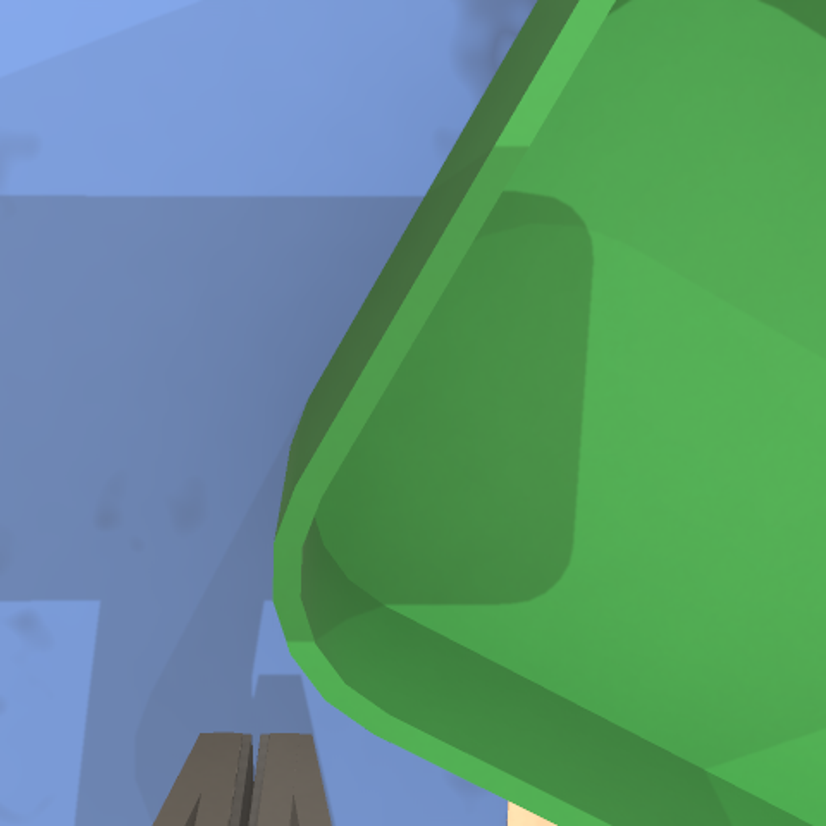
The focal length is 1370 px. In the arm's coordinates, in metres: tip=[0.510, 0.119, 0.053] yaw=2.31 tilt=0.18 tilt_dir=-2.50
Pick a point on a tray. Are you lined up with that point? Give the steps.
Tray: at (742, 425)
Going straight down, the gripper lands at: (276, 624)
Gap right in the picture ≈ 0.042 m
Gap up in the picture ≈ 0.021 m
Picture right, in the arm's axes = (cos(yaw), sin(yaw)) = (cos(2.31), sin(2.31)) = (-0.674, 0.739)
Picture up, in the arm's axes = (-sin(yaw), cos(yaw)) = (-0.739, -0.674)
Move = gap right × picture right + gap up × picture up = 0.042 × (-0.674, 0.739) + 0.021 × (-0.739, -0.674) = (-0.044, 0.017) m
Goal = tip + move = (0.510, 0.119) + (-0.044, 0.017) = (0.466, 0.136) m
Length of the move = √((-0.044)² + 0.017²) = 0.047 m
Lined up (within 0.02 m)? 0.047 ≥ 0.02, so no
